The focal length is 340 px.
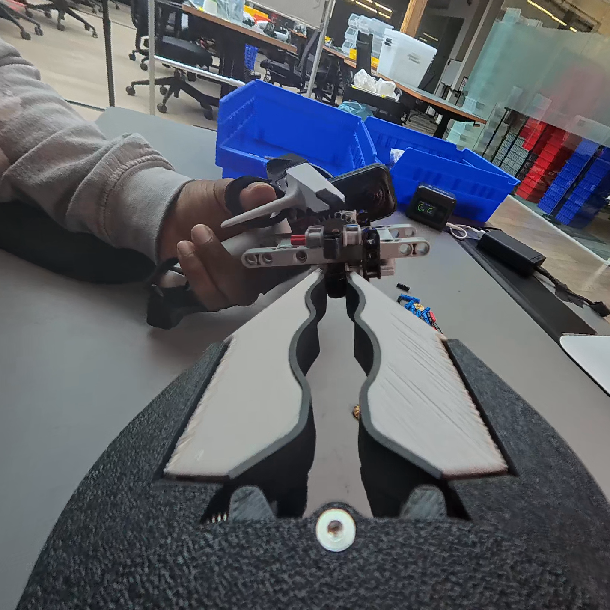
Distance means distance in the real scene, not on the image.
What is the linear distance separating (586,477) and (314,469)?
0.176 meters

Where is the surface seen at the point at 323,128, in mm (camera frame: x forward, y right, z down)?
(695, 42, -355)

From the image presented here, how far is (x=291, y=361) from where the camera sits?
8.9 centimetres

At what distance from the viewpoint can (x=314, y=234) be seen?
0.498 feet

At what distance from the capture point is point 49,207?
0.281 metres

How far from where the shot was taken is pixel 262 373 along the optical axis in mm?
86

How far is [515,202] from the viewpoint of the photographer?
4491mm

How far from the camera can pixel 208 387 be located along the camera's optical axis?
84mm

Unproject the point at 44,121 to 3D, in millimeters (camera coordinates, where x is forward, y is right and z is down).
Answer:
(269, -183, -132)

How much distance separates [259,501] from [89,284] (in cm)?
28.6

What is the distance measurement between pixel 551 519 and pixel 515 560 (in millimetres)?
13

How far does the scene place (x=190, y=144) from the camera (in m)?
0.595

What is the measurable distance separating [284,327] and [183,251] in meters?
0.162

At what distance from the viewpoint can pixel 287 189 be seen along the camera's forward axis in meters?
0.198

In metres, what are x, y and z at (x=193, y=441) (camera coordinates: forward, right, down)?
(0.071, -0.022, 0.027)

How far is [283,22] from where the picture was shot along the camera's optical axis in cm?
253.5
